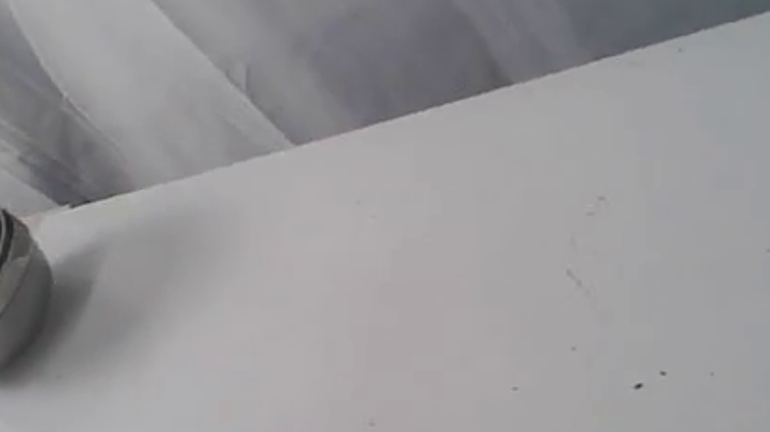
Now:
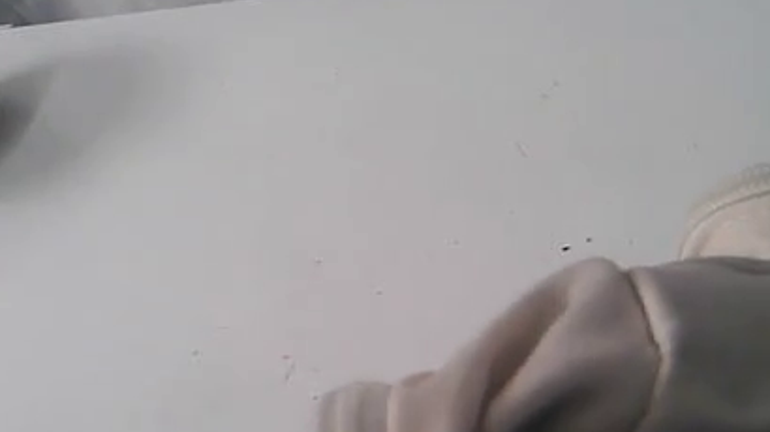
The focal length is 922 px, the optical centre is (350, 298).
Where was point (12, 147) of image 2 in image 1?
[73, 327]
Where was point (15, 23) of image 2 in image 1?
[74, 203]
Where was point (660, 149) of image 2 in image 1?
[728, 257]
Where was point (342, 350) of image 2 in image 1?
out of view
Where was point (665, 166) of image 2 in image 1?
[737, 275]
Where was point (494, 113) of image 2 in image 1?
[542, 236]
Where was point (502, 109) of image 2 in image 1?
[549, 231]
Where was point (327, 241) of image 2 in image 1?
[379, 397]
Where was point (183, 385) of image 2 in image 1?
out of view
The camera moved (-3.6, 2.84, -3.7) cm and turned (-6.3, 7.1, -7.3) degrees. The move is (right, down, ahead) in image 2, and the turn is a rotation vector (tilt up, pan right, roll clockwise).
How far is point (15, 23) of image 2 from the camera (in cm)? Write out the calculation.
Same point in image 1: (74, 203)
Lens distortion: small
Without the rotation = (74, 203) rotated by (6.3, -7.1, 7.3) degrees = (-41, 48)
Parallax in x = -41 − 15 = -56 px
Pixels from centre = -41 − 350 = -391 px
Depth = (focal length × move right − pixels from centre × move ahead) ÷ parallax = (922 × (-3.6) − (-391) × (-3.7)) ÷ (-56) = (-3319.2 − 1446.7) ÷ (-56) = -4765.9 ÷ (-56) = 85.1 cm
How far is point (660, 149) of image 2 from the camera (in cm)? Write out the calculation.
Same point in image 1: (728, 257)
Lens distortion: small
Without the rotation = (728, 257) rotated by (6.3, -7.1, 7.3) degrees = (611, 198)
Parallax in x = 611 − 660 = -49 px
Pixels from centre = 611 − 350 = 261 px
Depth = (focal length × move right − pixels from centre × move ahead) ÷ parallax = (922 × (-3.6) − 261 × (-3.7)) ÷ (-49) = (-3319.2 − (-965.7)) ÷ (-49) = -2353.5 ÷ (-49) = 48.0 cm
